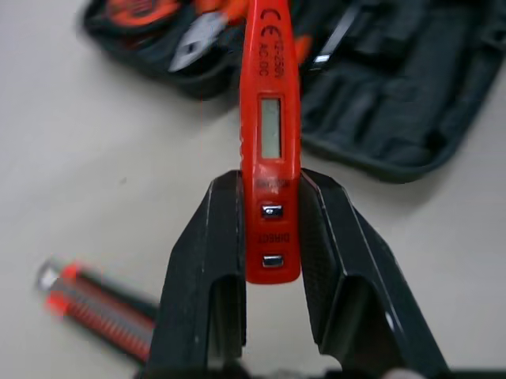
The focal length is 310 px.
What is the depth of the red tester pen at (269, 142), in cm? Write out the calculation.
Real size ≈ 1.7 cm
Endpoints: (241, 142), (300, 142)
Apparent size = 300 - 241 = 59 px
Distance = focal length × real size / apparent size = 310 × 1.7 / 59 = 8.9 cm
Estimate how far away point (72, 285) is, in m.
0.215
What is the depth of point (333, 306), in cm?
6.1
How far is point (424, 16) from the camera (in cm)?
21.4
